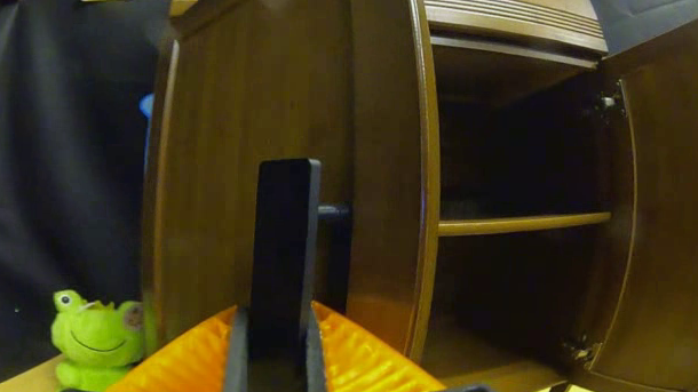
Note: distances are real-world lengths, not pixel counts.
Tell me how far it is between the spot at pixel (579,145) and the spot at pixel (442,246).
Approximately 14.7 inches
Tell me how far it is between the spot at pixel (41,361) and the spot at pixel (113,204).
Approximately 21.6 inches
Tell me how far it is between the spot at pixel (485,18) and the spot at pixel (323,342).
Approximately 16.5 inches
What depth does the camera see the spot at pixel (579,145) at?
Approximately 18.6 inches
